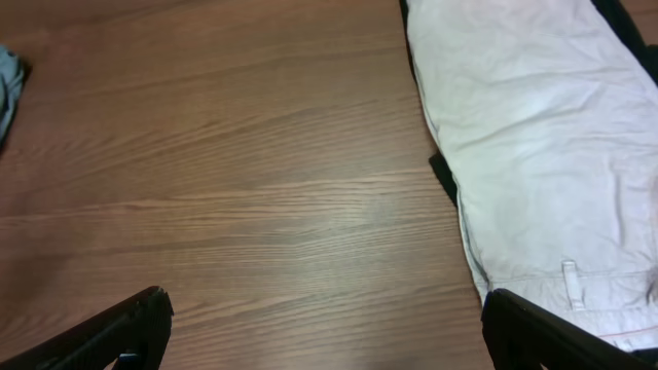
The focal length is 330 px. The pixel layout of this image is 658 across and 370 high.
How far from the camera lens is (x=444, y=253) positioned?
17.99 inches

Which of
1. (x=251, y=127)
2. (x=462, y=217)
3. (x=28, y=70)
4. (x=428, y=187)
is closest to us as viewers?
(x=462, y=217)

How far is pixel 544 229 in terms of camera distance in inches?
16.15

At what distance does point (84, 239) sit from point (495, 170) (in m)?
0.63

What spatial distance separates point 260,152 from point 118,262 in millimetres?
279

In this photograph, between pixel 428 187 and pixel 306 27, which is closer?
pixel 428 187

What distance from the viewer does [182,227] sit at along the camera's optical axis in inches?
20.29

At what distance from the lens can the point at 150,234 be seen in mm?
519

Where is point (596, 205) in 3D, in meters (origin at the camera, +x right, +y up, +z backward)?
(0.331, -0.026, -0.404)

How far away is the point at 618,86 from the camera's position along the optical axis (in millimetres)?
440

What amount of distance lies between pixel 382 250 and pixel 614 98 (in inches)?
14.43

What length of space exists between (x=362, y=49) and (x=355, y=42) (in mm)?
19

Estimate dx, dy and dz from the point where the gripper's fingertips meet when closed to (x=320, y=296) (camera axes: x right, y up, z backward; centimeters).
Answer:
(-0.8, -12.3, -37.1)

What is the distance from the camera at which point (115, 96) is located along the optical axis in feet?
1.93

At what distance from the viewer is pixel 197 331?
0.48 meters

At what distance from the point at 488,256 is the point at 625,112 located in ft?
0.85

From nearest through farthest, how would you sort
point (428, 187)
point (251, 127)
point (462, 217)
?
point (462, 217), point (428, 187), point (251, 127)

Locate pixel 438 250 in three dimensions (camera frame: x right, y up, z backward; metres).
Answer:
(0.155, -0.092, -0.459)

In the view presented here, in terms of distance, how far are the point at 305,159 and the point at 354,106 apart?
11.4 centimetres

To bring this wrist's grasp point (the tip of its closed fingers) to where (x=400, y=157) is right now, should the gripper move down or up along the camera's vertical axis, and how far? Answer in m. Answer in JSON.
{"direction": "up", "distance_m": 0.073}

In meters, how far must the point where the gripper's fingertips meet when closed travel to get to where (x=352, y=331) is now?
0.39

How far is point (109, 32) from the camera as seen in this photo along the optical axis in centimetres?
62.6

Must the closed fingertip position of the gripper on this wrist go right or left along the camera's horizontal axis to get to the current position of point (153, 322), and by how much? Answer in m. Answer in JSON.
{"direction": "left", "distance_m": 0.045}

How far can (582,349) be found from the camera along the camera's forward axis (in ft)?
0.20

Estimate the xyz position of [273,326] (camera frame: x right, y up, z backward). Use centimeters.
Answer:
(-7.3, -19.9, -46.4)

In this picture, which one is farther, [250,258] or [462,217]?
[250,258]
